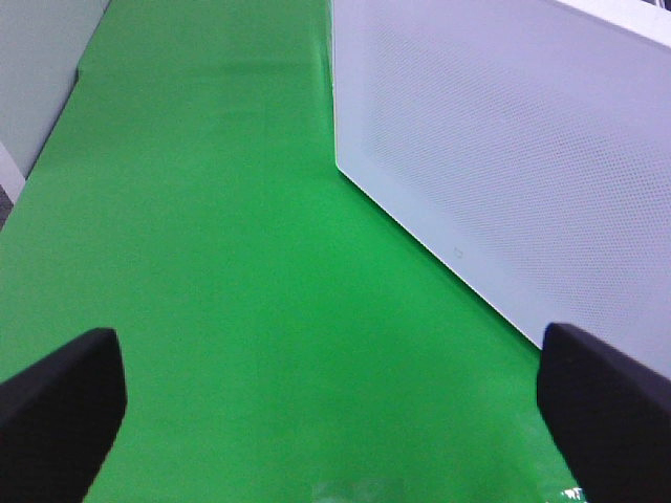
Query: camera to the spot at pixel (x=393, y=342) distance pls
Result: 16.8 in
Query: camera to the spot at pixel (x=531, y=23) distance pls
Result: 11.2 in
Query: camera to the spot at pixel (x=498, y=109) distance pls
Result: 13.1 in
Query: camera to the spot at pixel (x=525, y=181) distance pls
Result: 13.5 in
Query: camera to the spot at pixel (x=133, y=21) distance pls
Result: 32.9 in
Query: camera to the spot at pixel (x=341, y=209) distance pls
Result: 21.1 in
